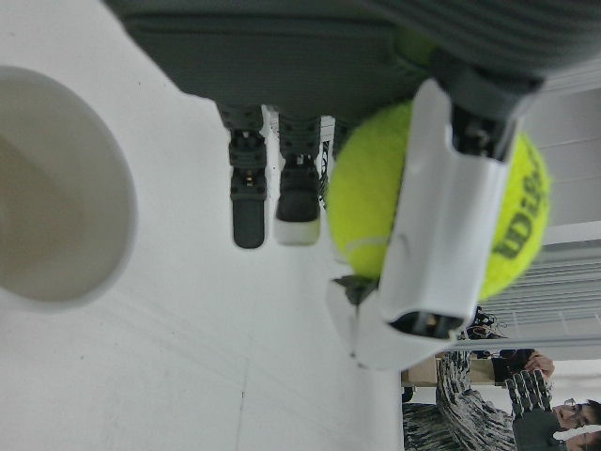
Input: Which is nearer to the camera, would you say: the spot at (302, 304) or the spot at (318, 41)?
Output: the spot at (318, 41)
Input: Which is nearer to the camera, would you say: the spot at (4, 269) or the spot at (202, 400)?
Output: the spot at (4, 269)
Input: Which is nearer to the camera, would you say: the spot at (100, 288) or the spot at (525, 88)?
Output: the spot at (525, 88)
